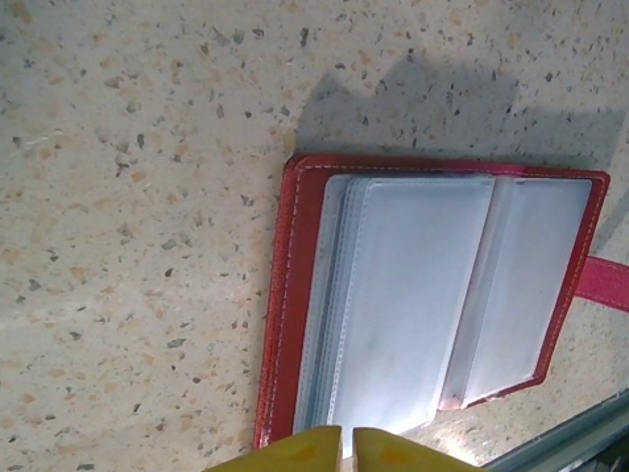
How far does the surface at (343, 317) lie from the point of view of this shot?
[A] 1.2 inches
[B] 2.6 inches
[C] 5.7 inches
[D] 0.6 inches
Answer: [C] 5.7 inches
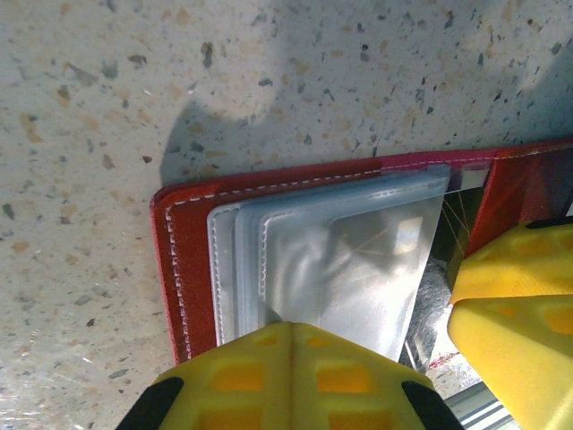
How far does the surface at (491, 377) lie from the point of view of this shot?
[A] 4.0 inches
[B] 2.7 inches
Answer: [A] 4.0 inches
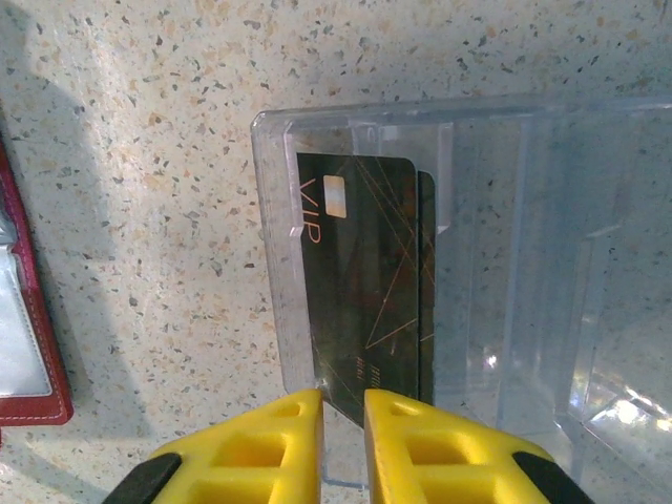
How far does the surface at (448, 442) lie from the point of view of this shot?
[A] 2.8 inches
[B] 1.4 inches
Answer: [A] 2.8 inches
